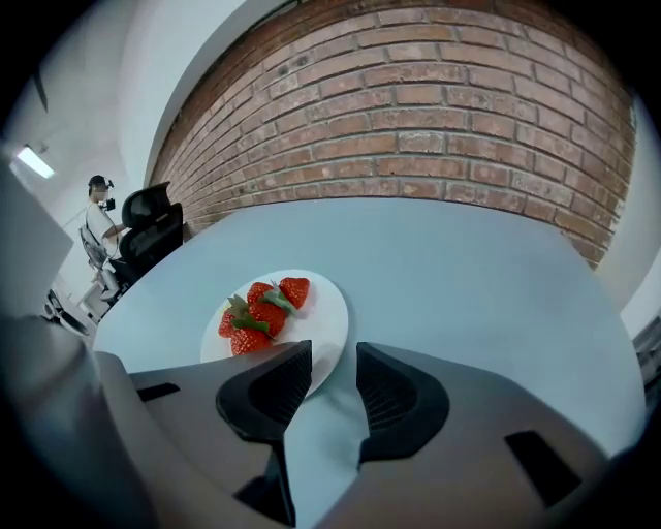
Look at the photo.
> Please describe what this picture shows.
The picture shows a gripper positioned over a pale table that holds a white plate of red strawberries, with a brick wall behind it and a seated person in the background.
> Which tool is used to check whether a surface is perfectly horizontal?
A spirit level
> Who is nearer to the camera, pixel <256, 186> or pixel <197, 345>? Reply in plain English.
Pixel <197, 345>.
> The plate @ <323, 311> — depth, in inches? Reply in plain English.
5.7 in.
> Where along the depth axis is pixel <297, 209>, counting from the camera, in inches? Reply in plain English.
It's 17.9 in away.
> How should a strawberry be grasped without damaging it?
Gently, with light pressure
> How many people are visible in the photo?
One person
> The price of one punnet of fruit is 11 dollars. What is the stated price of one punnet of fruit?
The stated price is 11 dollars.
